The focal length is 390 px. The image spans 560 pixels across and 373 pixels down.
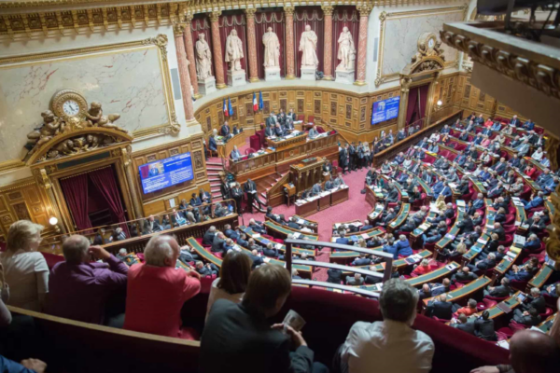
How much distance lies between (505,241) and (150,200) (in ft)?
35.0

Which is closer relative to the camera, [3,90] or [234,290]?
[234,290]

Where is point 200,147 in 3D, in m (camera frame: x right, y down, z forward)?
(-2.80, -1.36, 13.59)

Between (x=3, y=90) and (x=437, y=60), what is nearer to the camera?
(x=3, y=90)

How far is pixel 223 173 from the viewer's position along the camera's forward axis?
15.1m

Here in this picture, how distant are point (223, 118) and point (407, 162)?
8.33 m

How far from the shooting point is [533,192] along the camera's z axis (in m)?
12.0

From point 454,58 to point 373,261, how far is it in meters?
14.8

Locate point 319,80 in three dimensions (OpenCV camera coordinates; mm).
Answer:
(1913, -5110, 18672)

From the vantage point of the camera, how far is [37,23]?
961 cm

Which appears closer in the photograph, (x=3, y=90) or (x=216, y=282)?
(x=216, y=282)

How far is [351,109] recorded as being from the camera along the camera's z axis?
18.1 m

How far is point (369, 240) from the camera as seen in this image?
11.1 m

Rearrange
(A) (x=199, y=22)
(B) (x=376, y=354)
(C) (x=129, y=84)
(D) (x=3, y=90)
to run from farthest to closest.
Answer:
(A) (x=199, y=22) > (C) (x=129, y=84) > (D) (x=3, y=90) > (B) (x=376, y=354)

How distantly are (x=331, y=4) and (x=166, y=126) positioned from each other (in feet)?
31.5

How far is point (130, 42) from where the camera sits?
36.6 ft

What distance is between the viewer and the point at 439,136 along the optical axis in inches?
682

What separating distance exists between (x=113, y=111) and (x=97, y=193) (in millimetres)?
2630

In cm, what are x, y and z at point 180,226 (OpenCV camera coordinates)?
(-316, 126, 1229)

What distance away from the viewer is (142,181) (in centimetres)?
1245

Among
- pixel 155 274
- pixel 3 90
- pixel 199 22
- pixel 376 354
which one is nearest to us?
pixel 376 354

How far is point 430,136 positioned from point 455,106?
4841mm

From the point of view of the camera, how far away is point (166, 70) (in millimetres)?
12031
